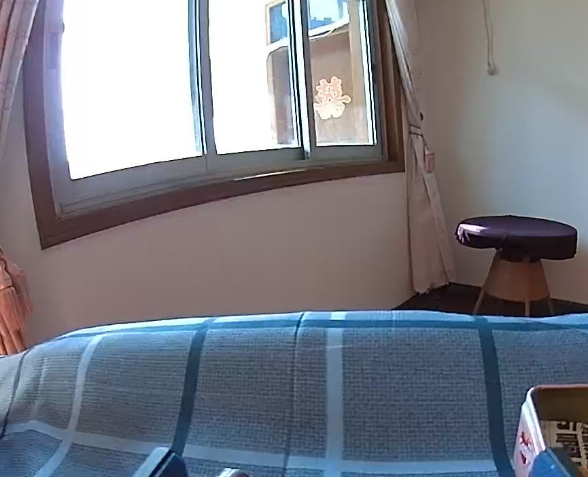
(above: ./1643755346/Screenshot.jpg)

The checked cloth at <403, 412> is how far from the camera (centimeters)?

24 centimetres

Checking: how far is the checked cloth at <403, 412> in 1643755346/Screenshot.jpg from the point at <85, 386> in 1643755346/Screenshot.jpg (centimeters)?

25 centimetres

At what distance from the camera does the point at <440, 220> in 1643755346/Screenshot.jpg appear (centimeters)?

227 centimetres

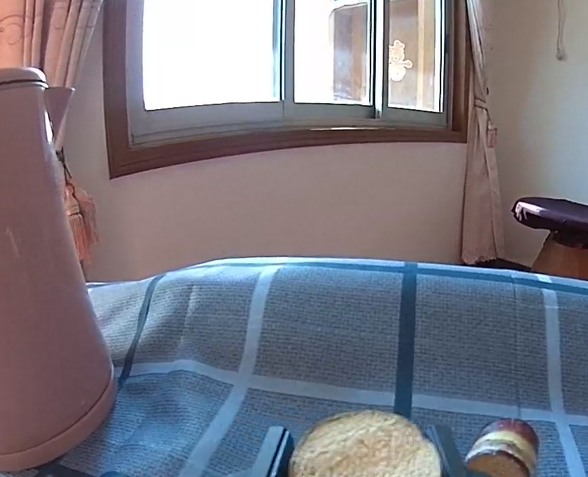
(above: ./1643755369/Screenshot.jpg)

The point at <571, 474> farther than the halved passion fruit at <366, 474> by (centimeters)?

8 centimetres

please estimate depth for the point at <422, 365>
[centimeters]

25 centimetres

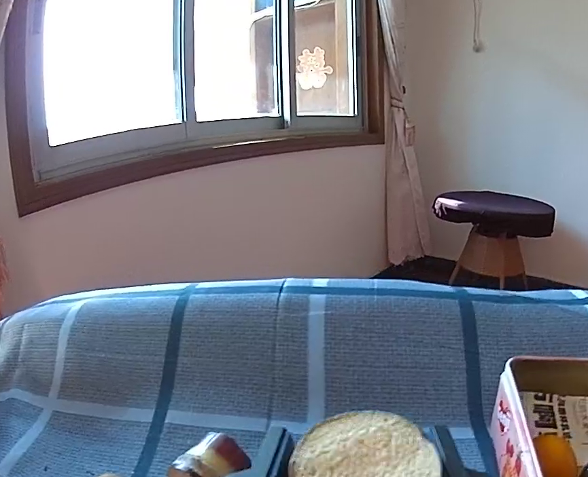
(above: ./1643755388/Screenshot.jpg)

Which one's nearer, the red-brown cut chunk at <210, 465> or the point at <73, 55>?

The red-brown cut chunk at <210, 465>

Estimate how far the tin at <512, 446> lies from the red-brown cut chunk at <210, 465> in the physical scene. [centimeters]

15 centimetres

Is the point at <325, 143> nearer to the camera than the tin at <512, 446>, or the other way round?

The tin at <512, 446>

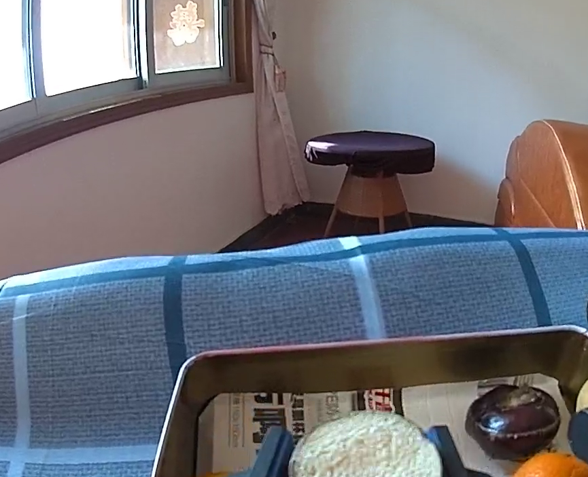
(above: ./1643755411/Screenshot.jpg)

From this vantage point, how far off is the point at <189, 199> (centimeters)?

183 centimetres

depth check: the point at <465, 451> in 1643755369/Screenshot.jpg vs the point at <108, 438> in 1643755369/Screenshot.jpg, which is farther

The point at <108, 438> in 1643755369/Screenshot.jpg

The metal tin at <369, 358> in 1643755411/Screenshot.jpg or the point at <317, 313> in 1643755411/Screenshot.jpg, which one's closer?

The metal tin at <369, 358> in 1643755411/Screenshot.jpg

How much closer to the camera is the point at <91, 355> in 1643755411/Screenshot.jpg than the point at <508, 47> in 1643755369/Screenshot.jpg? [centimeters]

189 centimetres

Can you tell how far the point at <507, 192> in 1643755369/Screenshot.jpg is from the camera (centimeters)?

229 centimetres

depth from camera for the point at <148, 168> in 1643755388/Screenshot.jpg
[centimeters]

121 centimetres

